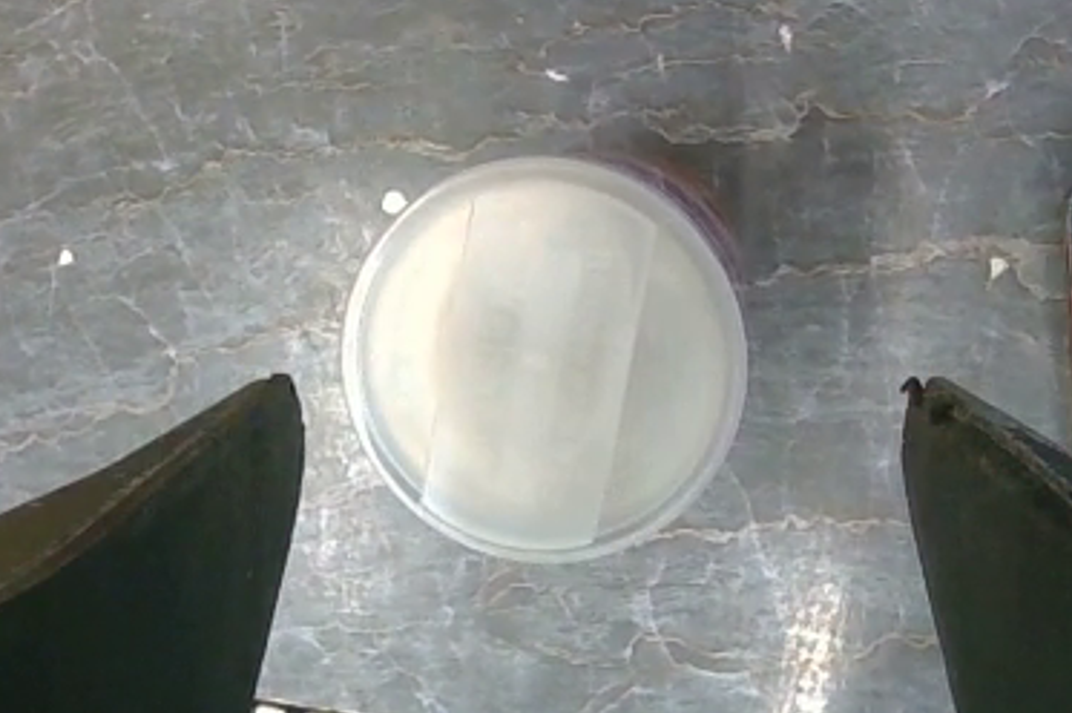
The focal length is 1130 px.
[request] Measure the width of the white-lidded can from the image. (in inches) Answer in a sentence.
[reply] A grasp on the white-lidded can requires a jaw opening of about 2.5 inches.
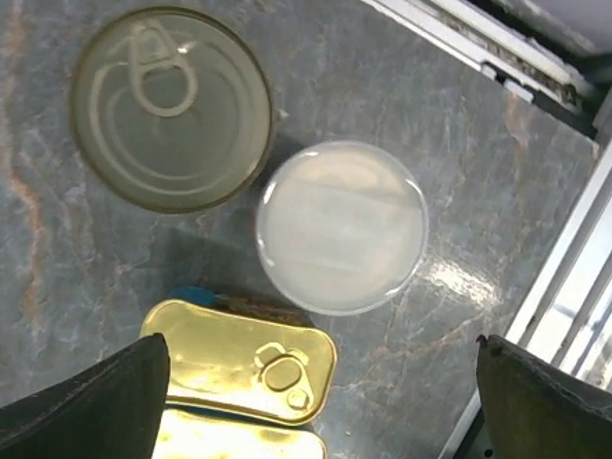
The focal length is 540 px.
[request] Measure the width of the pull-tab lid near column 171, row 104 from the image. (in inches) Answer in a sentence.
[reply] A grasp on the pull-tab lid near column 171, row 104 requires a jaw opening of about 2.8 inches.
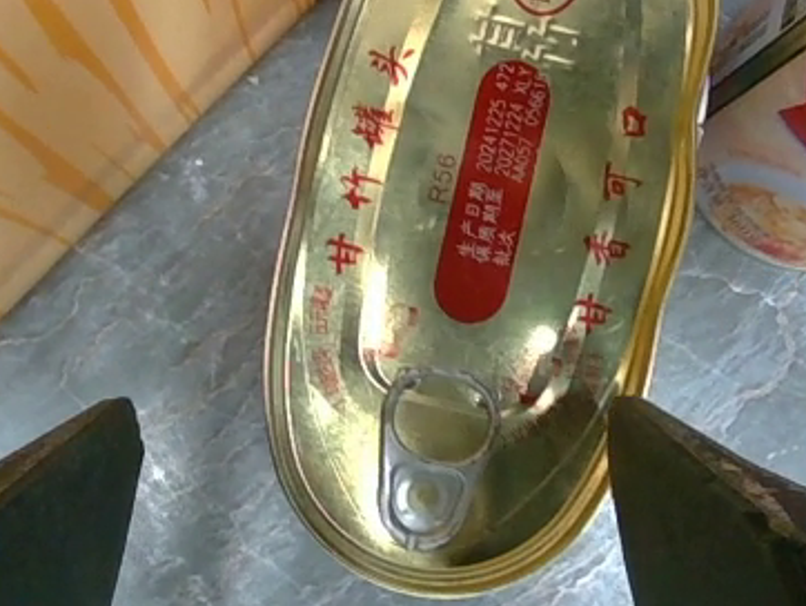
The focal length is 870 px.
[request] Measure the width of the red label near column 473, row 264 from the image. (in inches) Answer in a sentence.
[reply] A grasp on the red label near column 473, row 264 requires a jaw opening of about 0.5 inches.
